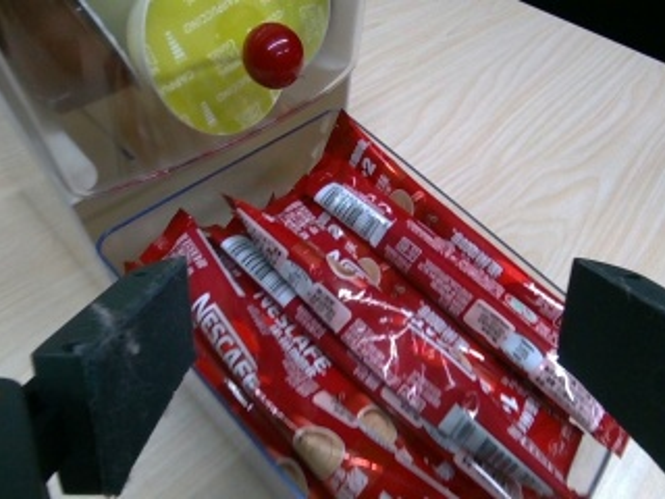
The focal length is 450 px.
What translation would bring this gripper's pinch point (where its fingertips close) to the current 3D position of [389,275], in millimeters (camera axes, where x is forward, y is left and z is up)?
(70, -13, -3)

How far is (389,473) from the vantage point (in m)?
0.116

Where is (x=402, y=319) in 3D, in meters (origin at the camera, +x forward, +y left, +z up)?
(0.153, -0.024, -0.024)

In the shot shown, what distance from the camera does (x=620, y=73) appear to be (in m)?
0.403

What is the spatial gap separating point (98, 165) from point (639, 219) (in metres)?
0.314

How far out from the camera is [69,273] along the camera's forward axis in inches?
9.43

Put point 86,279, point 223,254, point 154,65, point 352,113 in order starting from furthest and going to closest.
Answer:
point 352,113, point 86,279, point 223,254, point 154,65

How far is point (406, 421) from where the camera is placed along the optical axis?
146 mm

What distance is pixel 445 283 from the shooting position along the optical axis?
171mm

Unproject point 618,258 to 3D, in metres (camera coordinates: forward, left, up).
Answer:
(0.271, -0.174, -0.006)

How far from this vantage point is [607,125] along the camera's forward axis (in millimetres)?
355

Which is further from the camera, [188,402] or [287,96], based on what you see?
[188,402]

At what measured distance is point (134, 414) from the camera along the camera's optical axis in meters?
0.071

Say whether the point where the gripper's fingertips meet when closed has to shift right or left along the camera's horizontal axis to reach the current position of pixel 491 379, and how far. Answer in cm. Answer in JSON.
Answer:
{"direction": "right", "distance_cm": 4.3}

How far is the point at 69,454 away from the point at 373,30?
43.3cm

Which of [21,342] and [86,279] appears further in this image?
[86,279]

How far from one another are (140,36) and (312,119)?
86mm

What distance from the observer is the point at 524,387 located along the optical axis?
163 mm

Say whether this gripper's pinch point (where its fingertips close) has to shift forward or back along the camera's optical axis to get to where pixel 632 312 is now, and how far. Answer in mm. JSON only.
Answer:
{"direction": "back", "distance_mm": 37}

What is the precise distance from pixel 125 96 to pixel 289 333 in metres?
0.093

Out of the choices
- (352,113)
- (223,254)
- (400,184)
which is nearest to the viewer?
(223,254)

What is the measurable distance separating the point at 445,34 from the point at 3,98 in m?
0.402

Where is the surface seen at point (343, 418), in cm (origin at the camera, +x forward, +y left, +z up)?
(12.9, -0.3, -4.8)

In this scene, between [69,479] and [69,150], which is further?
[69,150]

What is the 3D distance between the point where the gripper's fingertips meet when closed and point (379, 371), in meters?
0.047

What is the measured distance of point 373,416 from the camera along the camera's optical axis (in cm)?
14.6

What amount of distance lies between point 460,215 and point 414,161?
0.445 ft
